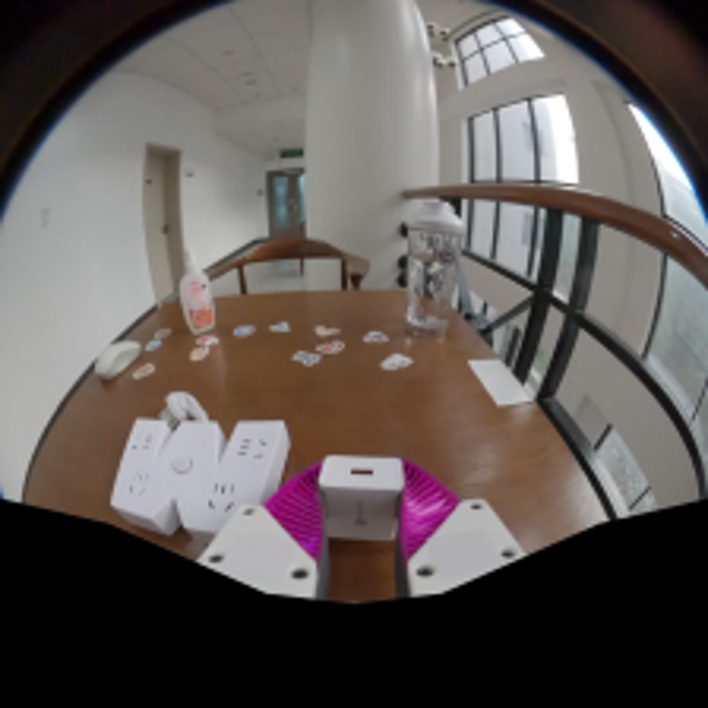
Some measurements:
**Question:** Which object, the surface at (x=213, y=374) or the surface at (x=263, y=156), has more distance to the camera? Reply in plain English.
**Answer:** Of the surface at (x=213, y=374) and the surface at (x=263, y=156), the more distant from the viewpoint is the surface at (x=263, y=156).

**Question:** the surface at (x=346, y=482) further from lens than the surface at (x=529, y=232)
Return a boolean.
**Answer:** False

**Question:** How far away from the viewer does the surface at (x=523, y=349) sit? (Unit: mm) Roughly is fine. Reply in plain English.
**Answer:** Measured from the camera, the surface at (x=523, y=349) is 514 millimeters away.

**Question:** Is it the surface at (x=365, y=440) or the surface at (x=523, y=244) that's closer to the camera? Reply in plain English.
**Answer:** In the depth comparison of the surface at (x=365, y=440) and the surface at (x=523, y=244), the closer one is the surface at (x=365, y=440).

**Question:** How far apart are the surface at (x=523, y=349) and the surface at (x=346, y=482) in real space, point to point? (Unit: mm) Roughly is fine. Reply in plain English.
**Answer:** The segment joining the surface at (x=523, y=349) and the surface at (x=346, y=482) has a length of 540 millimeters.

